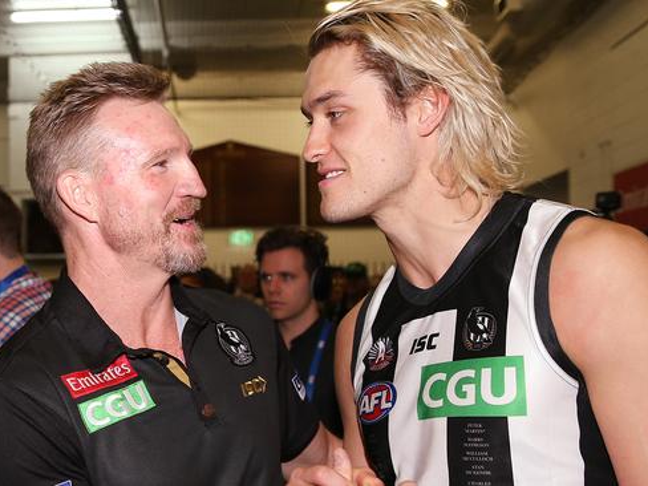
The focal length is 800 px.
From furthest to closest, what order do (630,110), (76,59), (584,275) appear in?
(76,59) > (630,110) > (584,275)

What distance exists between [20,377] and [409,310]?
82 centimetres

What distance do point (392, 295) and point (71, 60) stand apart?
736 centimetres

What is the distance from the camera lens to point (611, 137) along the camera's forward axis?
7.03 metres

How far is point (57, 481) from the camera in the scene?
1.54m

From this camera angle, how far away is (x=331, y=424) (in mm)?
3319

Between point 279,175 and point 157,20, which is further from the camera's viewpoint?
point 279,175

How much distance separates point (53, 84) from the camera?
6.35 ft

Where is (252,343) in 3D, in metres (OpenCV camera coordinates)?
(-0.18, 0.25, 1.96)

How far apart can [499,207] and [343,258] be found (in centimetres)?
859

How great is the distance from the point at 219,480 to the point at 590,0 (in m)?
6.59

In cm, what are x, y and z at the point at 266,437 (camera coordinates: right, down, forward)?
(-13, 44, 178)

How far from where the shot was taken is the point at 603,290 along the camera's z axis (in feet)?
4.65

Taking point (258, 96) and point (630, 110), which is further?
point (258, 96)

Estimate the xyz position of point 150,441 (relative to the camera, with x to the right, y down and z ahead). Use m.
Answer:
(-0.35, 0.40, 1.62)

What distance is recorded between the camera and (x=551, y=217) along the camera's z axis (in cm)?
158

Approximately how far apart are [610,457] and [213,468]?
78 cm

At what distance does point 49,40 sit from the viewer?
8.19 m

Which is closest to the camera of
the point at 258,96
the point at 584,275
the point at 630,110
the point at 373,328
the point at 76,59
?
the point at 584,275

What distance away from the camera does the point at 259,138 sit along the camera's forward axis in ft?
35.6

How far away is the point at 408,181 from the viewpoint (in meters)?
1.78

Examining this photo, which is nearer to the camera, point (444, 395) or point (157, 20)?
point (444, 395)

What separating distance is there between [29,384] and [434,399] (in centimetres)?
80
